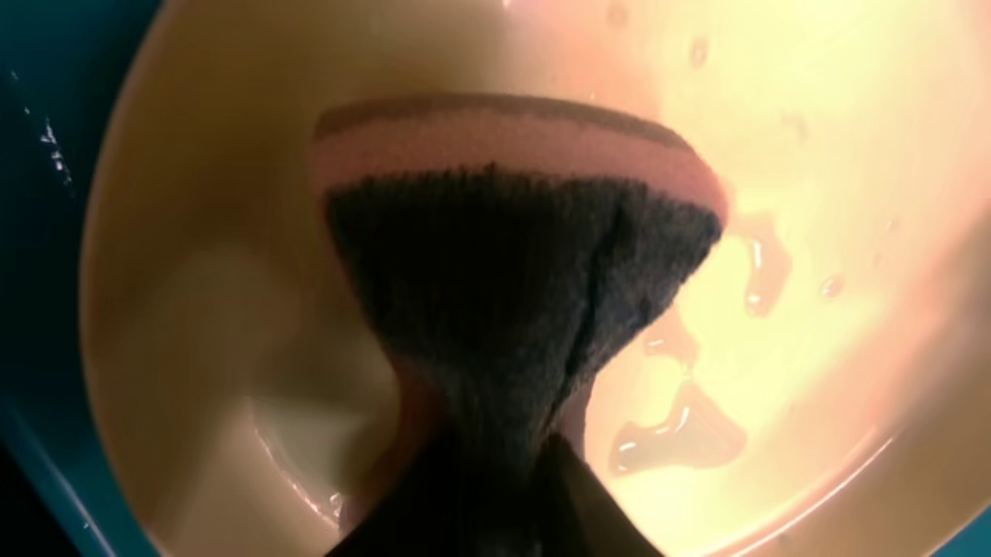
Q1. How far left or right, up or down, and forward or back must the fingertips move to reach the sponge near (517,248) in centimeters? Reply in plain English.
A1. 0.4 centimeters to the right, 4.7 centimeters up and 0.9 centimeters back in the gripper frame.

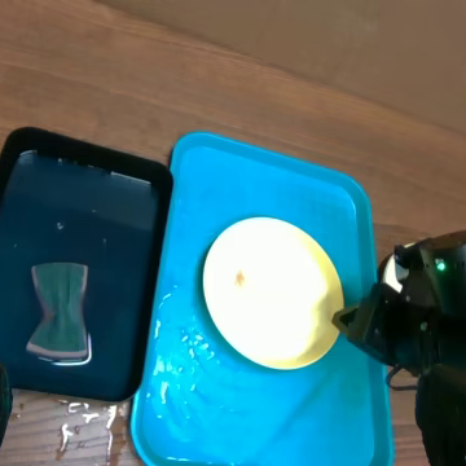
Q2. How far left or right, up or down, and forward or back must the fingertips move to reach the tray near (240,414) in centimeters? Reply in plain English.
A2. 2.7 centimeters to the right, 29.8 centimeters down and 24.6 centimeters forward in the gripper frame.

